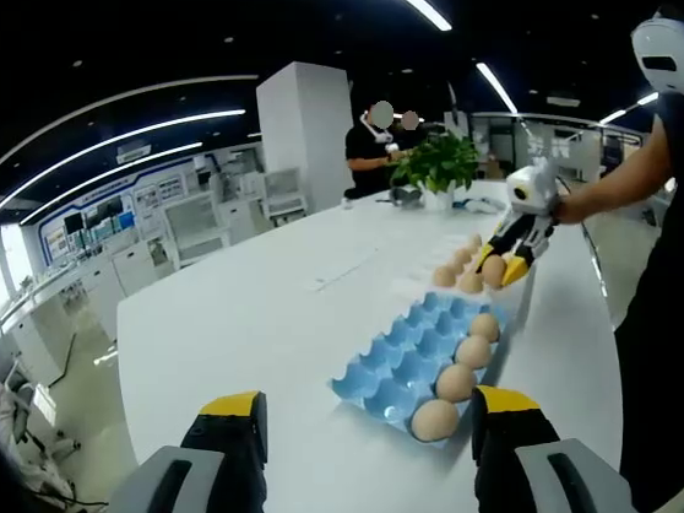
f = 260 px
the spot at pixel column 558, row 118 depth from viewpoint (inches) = 142.1
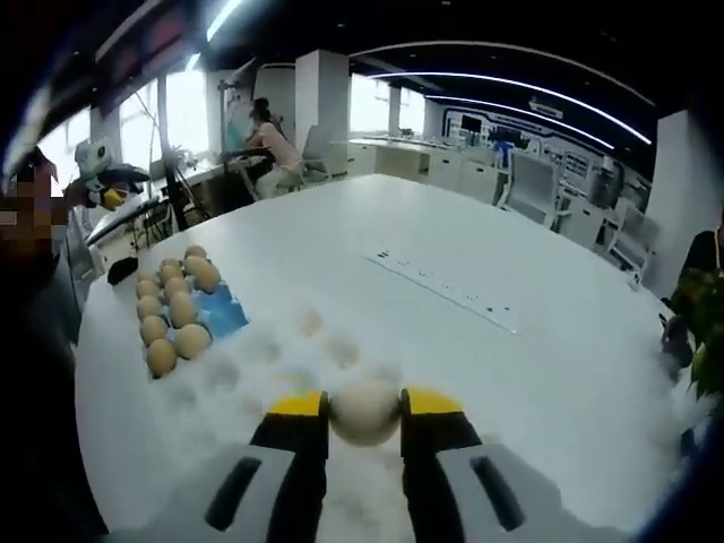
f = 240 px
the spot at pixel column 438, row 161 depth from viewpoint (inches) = 90.7
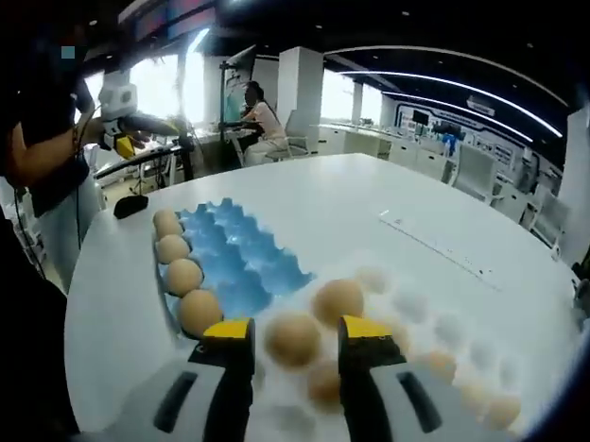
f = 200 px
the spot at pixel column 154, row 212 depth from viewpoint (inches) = 14.1
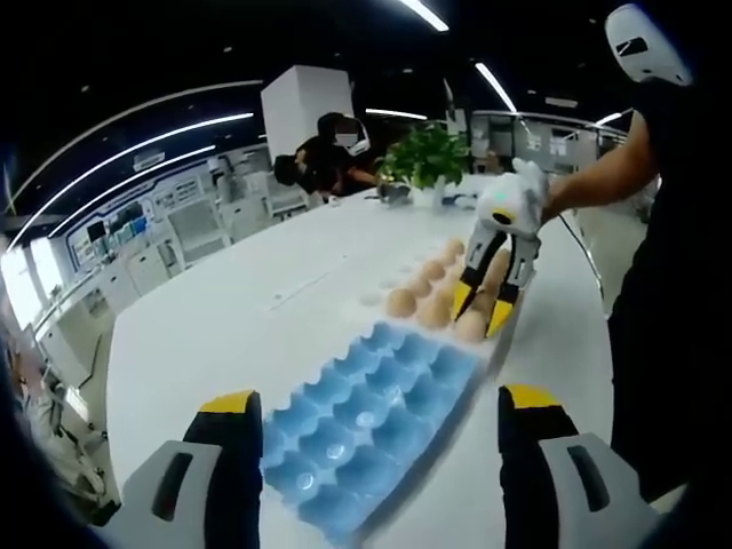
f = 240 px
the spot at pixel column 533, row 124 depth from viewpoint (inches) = 146.2
